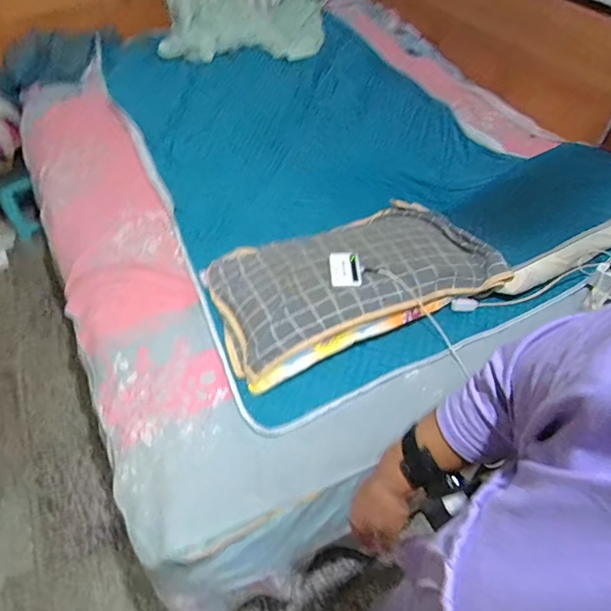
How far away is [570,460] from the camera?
23.0 cm

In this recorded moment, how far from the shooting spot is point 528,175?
1.346 metres

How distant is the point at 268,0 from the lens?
2.053m

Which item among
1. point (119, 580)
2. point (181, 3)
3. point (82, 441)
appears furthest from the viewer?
point (181, 3)

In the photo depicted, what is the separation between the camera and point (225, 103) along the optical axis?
1828 mm

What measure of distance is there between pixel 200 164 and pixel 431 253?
36.99 inches

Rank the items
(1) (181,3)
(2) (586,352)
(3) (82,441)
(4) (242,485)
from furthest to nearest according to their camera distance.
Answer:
(1) (181,3) > (3) (82,441) > (4) (242,485) > (2) (586,352)

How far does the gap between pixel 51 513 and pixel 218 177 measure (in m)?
1.149

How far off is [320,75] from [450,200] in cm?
68.4

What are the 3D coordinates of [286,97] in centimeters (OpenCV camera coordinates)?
(-7.2, -79.1, 176.6)

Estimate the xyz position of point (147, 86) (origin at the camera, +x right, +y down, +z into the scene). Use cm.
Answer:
(-59.5, -82.6, 174.3)

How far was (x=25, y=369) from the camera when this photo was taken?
1.668 meters

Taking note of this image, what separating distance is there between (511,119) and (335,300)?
1071 millimetres

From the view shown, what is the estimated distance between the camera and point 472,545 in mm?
266

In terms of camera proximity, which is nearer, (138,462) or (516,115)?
(138,462)

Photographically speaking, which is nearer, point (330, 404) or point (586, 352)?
point (586, 352)

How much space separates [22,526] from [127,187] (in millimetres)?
1028

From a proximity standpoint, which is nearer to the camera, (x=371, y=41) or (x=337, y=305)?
(x=337, y=305)

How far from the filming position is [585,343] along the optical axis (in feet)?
0.980

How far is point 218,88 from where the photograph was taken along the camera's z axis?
6.058 ft

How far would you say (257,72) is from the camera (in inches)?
74.00

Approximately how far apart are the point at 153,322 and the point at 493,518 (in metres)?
0.920

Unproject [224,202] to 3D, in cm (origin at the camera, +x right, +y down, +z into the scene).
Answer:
(-26.1, -33.4, 149.8)
